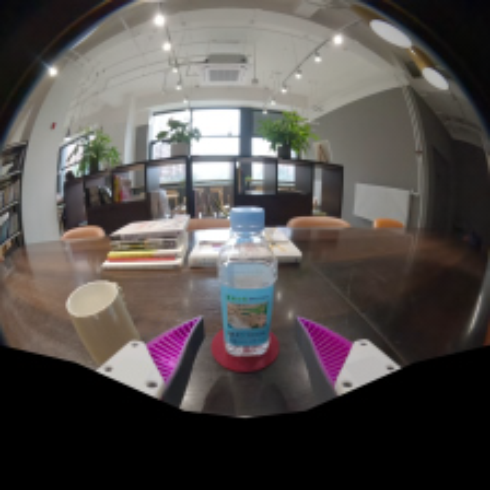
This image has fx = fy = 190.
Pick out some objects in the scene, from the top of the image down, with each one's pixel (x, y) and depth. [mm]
- green potted plant: [289, 134]; 1584 mm
- green potted plant: [178, 134]; 1550 mm
- white radiator: [370, 202]; 3106 mm
- orange chair: [300, 222]; 923 mm
- orange chair: [195, 224]; 867 mm
- book: [176, 226]; 534 mm
- book: [206, 252]; 472 mm
- clear plastic water bottle: [248, 270]; 167 mm
- beige cup: [97, 309]; 162 mm
- red round coaster: [237, 364]; 194 mm

